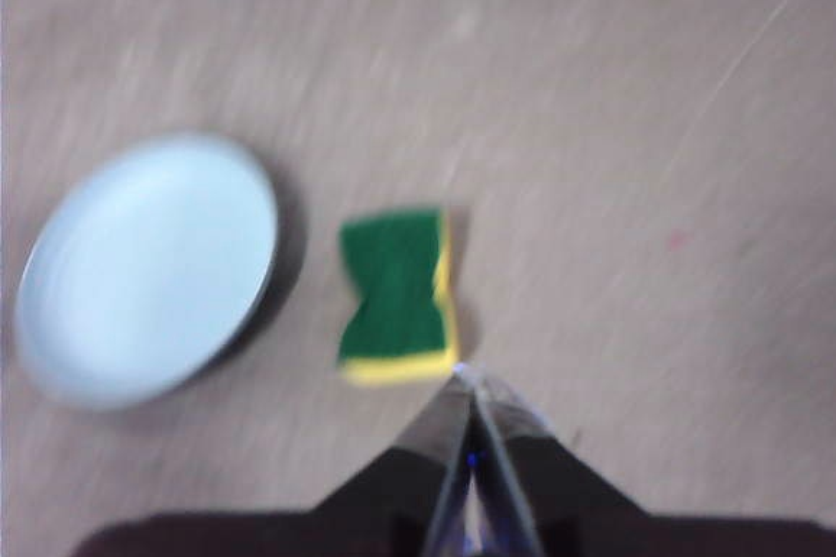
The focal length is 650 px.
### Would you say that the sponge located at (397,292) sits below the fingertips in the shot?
no

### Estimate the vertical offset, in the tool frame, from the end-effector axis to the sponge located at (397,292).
down by 3.2 inches

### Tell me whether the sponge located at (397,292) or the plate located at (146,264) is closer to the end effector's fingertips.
the sponge

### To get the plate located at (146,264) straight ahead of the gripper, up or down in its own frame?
down

